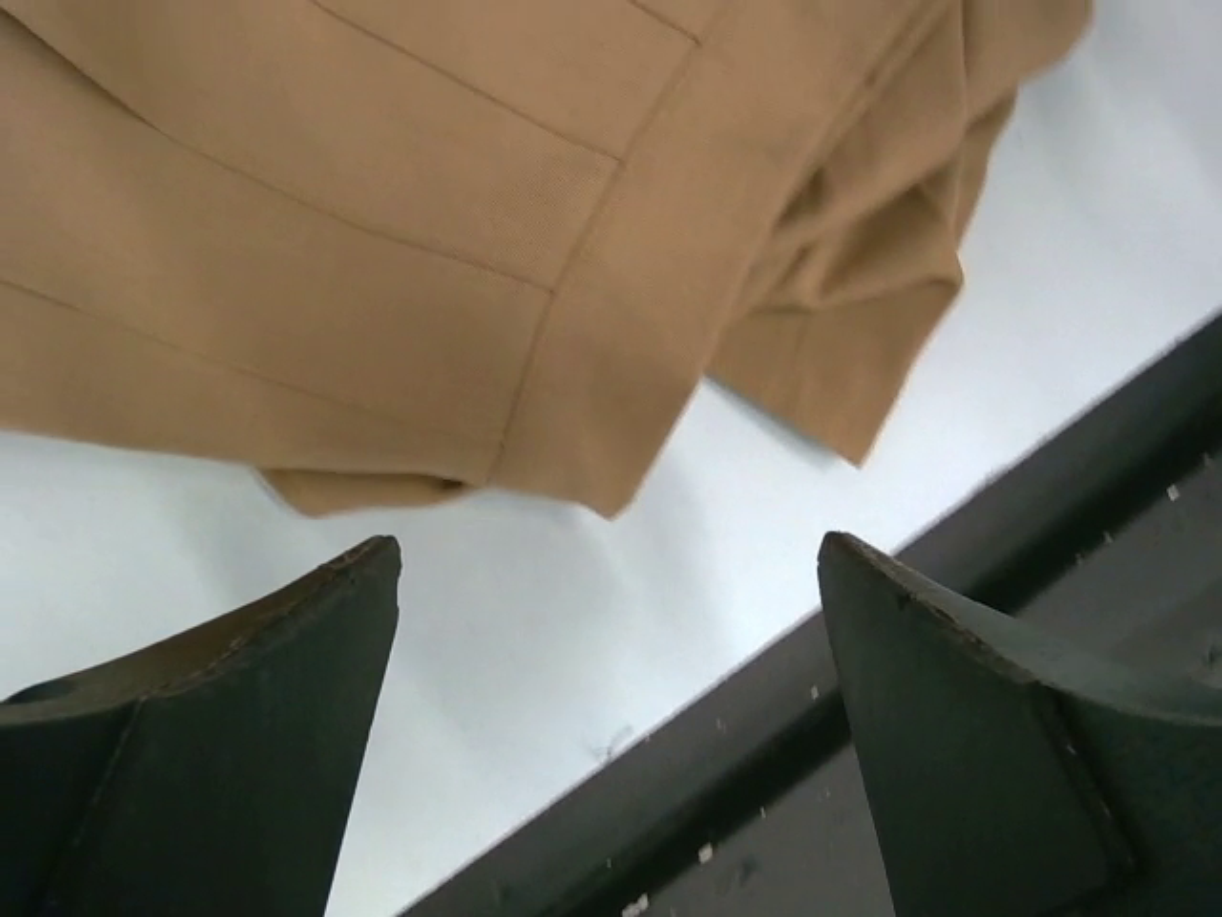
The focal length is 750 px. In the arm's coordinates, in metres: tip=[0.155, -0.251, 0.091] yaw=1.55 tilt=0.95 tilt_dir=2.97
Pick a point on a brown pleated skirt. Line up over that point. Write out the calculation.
Brown pleated skirt: at (367, 249)
Where the gripper would land: (558, 537)
Error right in the image ≈ -0.053 m
Error up in the image ≈ 0.074 m
Image right, in the arm's axes = (cos(yaw), sin(yaw)) = (cos(1.55), sin(1.55)) = (0.021, 1.000)
Image up, in the arm's axes = (-sin(yaw), cos(yaw)) = (-1.000, 0.021)
Move = error right × image right + error up × image up = -0.053 × (0.021, 1.000) + 0.074 × (-1.000, 0.021) = (-0.075, -0.051) m
Goal = tip + move = (0.155, -0.251) + (-0.075, -0.051) = (0.080, -0.302) m
Length of the move = √((-0.075)² + (-0.051)²) = 0.091 m
Lined up before moving (within 0.02 m)? 0.091 ≥ 0.02, so no
